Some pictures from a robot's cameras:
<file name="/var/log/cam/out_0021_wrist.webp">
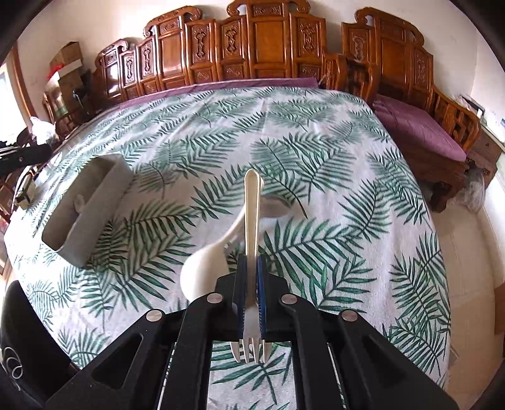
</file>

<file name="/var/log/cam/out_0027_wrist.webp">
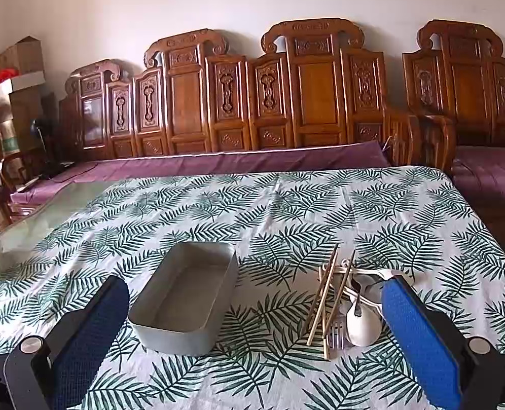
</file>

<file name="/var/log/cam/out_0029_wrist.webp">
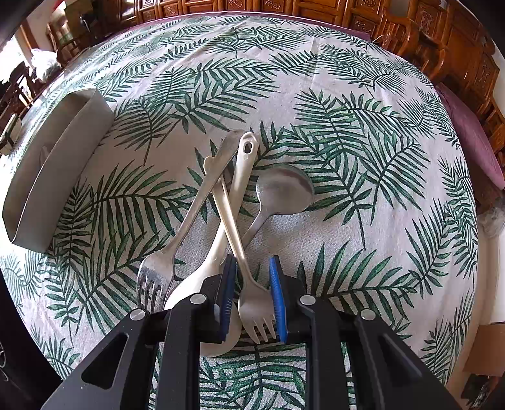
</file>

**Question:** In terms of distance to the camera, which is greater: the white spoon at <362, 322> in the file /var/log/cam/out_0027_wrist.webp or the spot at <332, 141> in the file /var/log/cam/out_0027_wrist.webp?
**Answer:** the spot at <332, 141> in the file /var/log/cam/out_0027_wrist.webp

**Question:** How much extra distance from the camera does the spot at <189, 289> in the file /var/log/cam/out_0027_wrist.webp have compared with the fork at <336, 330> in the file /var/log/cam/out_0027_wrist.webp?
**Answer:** 0.123 meters

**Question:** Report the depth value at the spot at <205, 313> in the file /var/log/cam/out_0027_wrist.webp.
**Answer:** 0.468 meters

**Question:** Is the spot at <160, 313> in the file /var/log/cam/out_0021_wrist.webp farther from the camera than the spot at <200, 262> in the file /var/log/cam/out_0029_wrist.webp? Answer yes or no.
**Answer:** no

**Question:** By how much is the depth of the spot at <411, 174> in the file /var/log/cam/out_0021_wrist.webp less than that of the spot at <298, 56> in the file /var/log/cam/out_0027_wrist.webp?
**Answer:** 1.168 meters

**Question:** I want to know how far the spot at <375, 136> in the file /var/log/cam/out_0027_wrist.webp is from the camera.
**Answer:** 1.440 meters

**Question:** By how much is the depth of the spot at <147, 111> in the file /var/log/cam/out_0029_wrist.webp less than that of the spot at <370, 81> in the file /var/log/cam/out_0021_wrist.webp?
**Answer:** 0.294 meters

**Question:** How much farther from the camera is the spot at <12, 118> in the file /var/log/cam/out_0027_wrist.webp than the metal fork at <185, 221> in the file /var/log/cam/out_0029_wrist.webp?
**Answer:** 1.446 meters

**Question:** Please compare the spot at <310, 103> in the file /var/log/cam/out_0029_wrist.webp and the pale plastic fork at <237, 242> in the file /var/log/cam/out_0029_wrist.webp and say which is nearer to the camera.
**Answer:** the pale plastic fork at <237, 242> in the file /var/log/cam/out_0029_wrist.webp

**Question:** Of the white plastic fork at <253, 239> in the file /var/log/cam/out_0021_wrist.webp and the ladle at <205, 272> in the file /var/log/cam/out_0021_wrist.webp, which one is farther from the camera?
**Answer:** the ladle

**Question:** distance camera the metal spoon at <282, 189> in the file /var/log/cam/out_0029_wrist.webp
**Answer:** 0.146 meters

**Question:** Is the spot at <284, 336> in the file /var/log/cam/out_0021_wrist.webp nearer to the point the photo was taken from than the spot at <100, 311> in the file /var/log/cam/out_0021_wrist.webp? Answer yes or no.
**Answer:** yes

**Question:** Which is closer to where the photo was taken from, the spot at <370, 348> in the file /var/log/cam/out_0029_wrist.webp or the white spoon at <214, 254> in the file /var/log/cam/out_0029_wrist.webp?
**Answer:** the spot at <370, 348> in the file /var/log/cam/out_0029_wrist.webp

